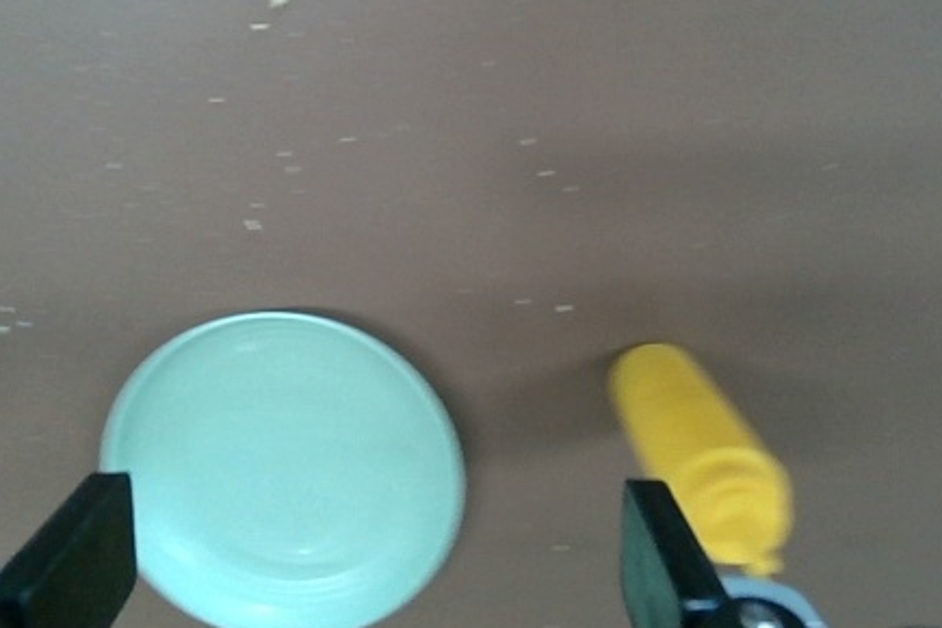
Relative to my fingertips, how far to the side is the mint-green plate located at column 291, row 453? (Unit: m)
left: 0.074 m
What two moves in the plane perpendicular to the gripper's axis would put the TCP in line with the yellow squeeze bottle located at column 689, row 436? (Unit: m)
right: 0.120 m, then down: 0.069 m
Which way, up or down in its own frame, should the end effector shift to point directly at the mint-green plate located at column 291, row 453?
down
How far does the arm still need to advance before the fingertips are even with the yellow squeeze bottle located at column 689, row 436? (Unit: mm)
191 mm
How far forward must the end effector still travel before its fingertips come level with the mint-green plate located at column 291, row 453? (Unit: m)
0.310 m
